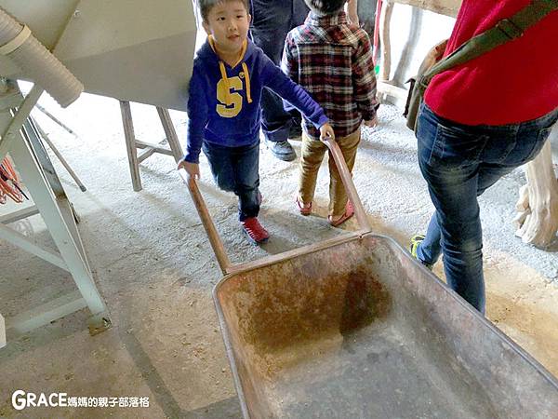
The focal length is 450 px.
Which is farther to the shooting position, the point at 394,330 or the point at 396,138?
the point at 396,138

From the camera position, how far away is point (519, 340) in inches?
61.7

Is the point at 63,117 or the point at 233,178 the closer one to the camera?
the point at 233,178

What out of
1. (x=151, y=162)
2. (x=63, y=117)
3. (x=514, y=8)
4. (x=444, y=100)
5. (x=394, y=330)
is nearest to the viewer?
(x=514, y=8)

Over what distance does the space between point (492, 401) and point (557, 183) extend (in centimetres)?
116

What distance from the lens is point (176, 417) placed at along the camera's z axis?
145 centimetres

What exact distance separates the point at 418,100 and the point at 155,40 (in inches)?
29.2

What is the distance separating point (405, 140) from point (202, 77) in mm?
1577

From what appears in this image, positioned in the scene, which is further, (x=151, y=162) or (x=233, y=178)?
(x=151, y=162)

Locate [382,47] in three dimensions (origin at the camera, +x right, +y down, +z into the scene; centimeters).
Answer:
(67, -104, 287)

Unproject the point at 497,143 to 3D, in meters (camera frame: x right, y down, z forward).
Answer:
(0.50, -0.15, 1.03)

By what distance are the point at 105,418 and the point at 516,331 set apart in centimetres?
145

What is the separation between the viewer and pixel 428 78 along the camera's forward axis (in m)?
1.08

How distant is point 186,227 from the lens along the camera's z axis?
2180mm

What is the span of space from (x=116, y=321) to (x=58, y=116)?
2090 millimetres

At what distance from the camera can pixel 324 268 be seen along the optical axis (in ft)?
4.24

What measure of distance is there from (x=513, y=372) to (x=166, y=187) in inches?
76.0

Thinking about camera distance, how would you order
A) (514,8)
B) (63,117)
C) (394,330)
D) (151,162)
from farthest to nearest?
(63,117) > (151,162) > (394,330) > (514,8)

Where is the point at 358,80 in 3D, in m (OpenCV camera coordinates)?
(0.31, -0.50, 1.72)

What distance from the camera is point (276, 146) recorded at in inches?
104

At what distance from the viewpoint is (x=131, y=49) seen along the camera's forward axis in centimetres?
121

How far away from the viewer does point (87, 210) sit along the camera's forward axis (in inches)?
92.1

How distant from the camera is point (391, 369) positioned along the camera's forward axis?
1.24 metres
